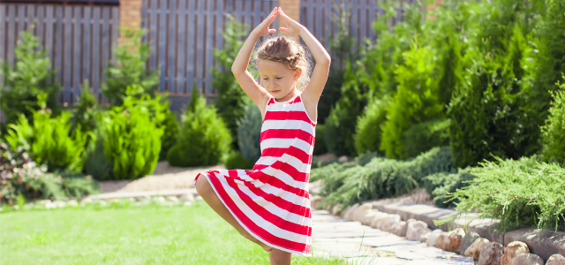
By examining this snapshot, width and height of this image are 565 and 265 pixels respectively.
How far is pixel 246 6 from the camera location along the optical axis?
1130 centimetres

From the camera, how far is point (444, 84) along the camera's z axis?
594cm

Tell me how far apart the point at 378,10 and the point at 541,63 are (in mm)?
8260

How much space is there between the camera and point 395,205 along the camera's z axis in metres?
4.16

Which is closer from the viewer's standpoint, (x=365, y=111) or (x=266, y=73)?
(x=266, y=73)

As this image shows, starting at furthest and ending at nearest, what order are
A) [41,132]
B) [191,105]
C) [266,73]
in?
[191,105]
[41,132]
[266,73]

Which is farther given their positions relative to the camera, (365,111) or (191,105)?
(191,105)

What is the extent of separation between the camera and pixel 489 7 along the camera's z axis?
5.45 m

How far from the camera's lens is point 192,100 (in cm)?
960

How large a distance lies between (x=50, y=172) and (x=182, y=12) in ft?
18.5

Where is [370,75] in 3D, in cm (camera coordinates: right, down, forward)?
(213, -138, 1009)

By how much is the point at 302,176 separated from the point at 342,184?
3.58 m

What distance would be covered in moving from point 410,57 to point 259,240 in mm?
5623

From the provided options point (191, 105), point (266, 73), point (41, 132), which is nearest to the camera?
point (266, 73)

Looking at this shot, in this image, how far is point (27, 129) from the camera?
24.2 feet

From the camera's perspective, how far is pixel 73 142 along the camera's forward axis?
24.9 feet

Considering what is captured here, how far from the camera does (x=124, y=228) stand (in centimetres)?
413

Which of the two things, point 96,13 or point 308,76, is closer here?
point 308,76

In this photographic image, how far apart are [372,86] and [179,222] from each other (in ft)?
18.0

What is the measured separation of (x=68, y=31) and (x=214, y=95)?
4.11m

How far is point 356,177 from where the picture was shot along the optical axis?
4.88m

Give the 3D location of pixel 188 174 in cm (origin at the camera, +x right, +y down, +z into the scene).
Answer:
(-181, 81, 804)

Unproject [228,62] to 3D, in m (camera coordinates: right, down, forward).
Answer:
(-1.31, -1.69, 10.02)
